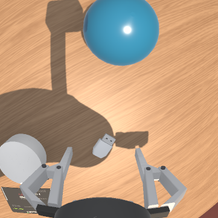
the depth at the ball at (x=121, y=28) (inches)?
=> 3.9 in
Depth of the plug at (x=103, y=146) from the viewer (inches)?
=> 7.0 in
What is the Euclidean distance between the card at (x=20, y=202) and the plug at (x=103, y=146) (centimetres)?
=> 15.9 cm
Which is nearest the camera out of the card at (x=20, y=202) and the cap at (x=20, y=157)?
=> The cap
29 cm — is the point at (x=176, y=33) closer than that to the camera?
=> Yes
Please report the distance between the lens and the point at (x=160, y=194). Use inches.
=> 8.7 in
